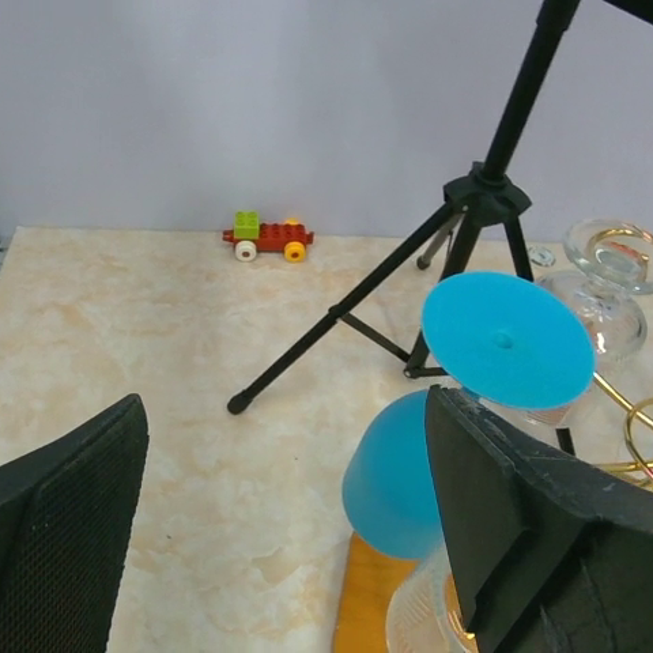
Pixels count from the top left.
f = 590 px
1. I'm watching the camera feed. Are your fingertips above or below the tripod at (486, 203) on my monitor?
below
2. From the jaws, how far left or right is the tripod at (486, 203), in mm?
right: 147 mm
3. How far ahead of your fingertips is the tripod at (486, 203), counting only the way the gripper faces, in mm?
281 mm
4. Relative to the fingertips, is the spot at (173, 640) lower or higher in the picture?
lower
